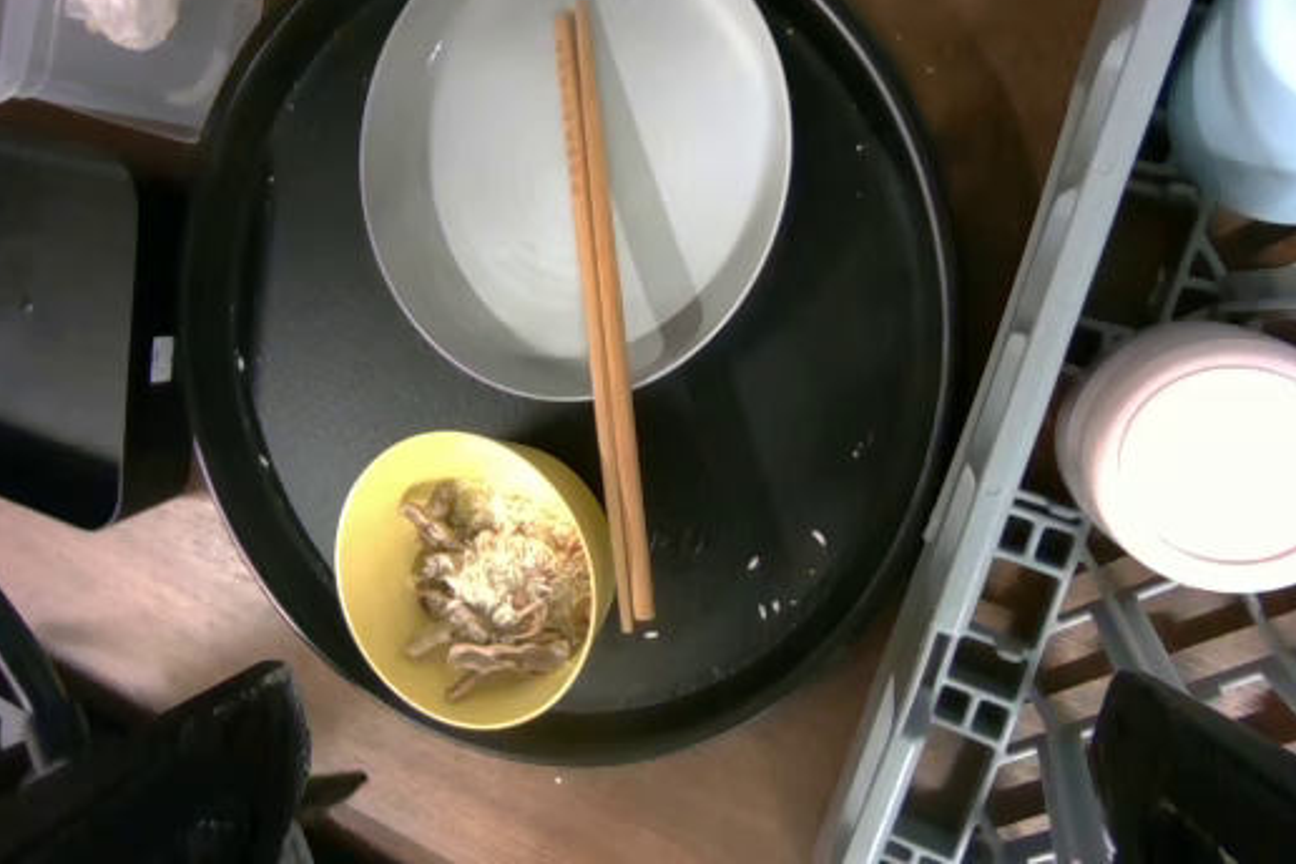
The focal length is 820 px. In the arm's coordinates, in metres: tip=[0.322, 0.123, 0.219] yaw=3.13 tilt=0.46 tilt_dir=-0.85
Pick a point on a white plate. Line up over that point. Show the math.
White plate: pixel (483, 187)
Spot straight below the gripper: (881, 455)
Offset right in the picture ≈ -0.169 m
Offset up in the picture ≈ 0.108 m
Picture right, in the arm's axes = (cos(yaw), sin(yaw)) = (cos(3.13), sin(3.13)) = (-1.000, 0.012)
Picture up, in the arm's axes = (-sin(yaw), cos(yaw)) = (-0.012, -1.000)
Move = offset right × picture right + offset up × picture up = -0.169 × (-1.000, 0.012) + 0.108 × (-0.012, -1.000) = (0.168, -0.110) m
New position = tip + move = (0.322, 0.123) + (0.168, -0.110) = (0.490, 0.013) m
Distance to move = √(0.168² + (-0.110)²) = 0.201 m
Lined up before moving (within 0.02 m)? 0.201 ≥ 0.02, so no
